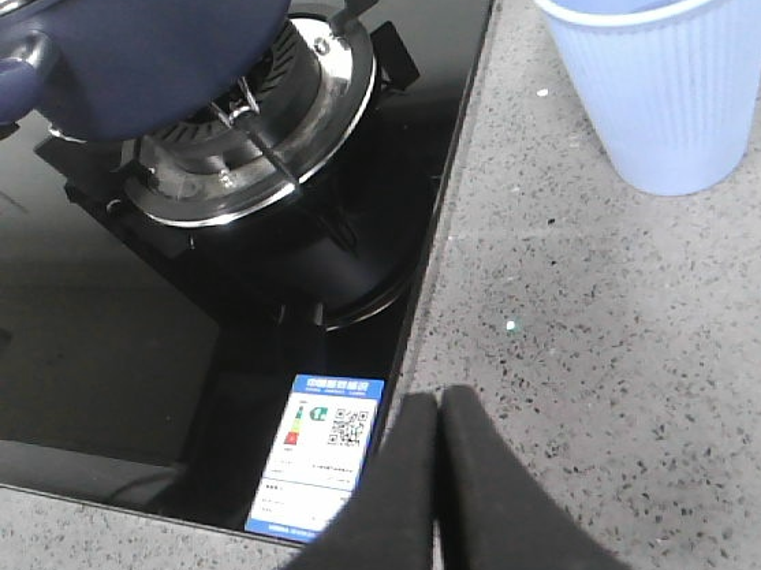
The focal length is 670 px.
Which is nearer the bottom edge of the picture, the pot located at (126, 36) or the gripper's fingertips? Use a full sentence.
The gripper's fingertips are nearer the bottom of the picture than the pot located at (126, 36).
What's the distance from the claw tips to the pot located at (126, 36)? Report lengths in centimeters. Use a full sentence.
The straight-line distance between the gripper tips and the pot is 25.9 cm.
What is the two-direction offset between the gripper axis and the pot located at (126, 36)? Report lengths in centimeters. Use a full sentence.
The gripper should go 13.5 cm to the left and 5.8 cm up.
